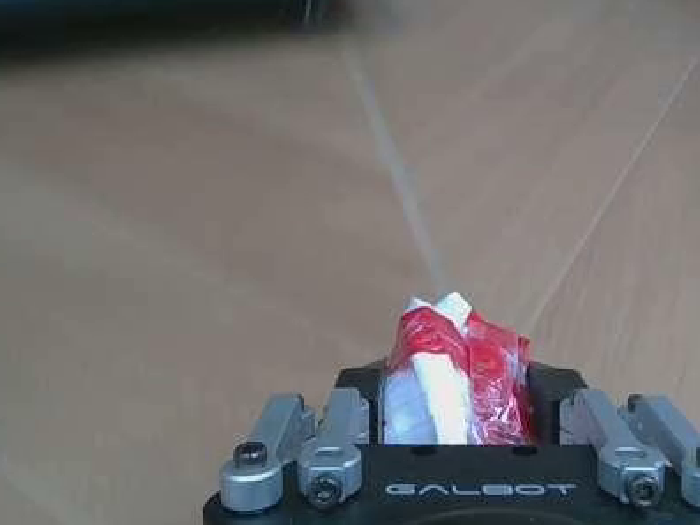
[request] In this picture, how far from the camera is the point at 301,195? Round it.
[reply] 46 centimeters
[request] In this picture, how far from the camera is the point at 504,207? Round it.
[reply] 44 centimeters
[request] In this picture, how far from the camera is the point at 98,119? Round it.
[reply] 54 centimeters
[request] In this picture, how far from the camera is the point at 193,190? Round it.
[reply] 47 centimeters
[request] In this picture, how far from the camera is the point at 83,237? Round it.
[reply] 44 centimeters
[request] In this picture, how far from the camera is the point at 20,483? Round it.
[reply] 32 centimeters
